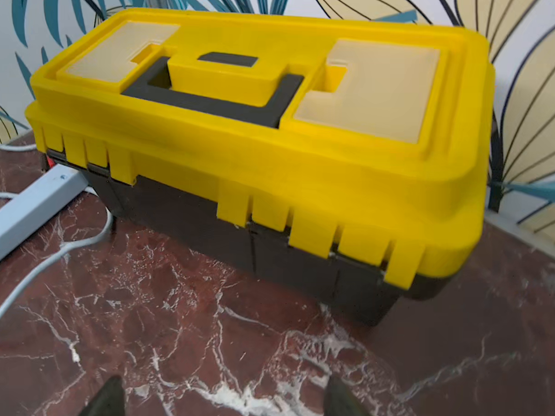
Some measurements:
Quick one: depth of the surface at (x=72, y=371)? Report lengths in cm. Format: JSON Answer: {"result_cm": 26}
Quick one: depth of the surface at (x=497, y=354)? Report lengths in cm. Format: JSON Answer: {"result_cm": 29}
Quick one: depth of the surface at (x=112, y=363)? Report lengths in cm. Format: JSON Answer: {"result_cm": 27}
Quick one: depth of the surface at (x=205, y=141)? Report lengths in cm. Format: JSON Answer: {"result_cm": 19}
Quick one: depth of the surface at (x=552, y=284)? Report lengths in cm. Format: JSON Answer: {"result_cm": 33}
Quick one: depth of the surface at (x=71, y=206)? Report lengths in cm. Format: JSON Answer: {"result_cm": 38}
